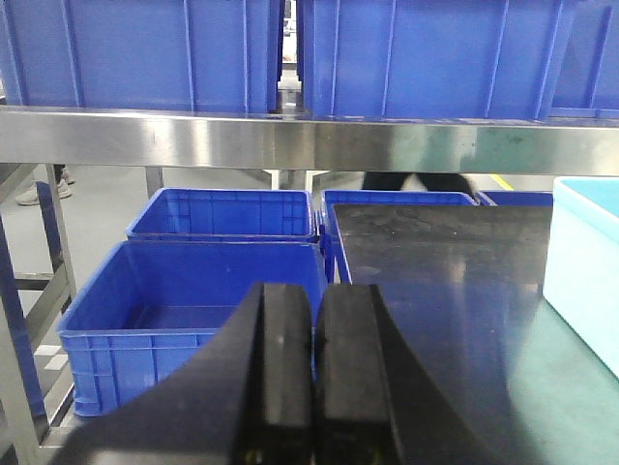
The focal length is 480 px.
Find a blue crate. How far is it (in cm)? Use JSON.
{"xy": [158, 299], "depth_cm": 97.8}
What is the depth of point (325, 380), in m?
0.085
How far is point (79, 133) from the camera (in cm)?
54.8
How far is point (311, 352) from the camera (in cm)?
9.9
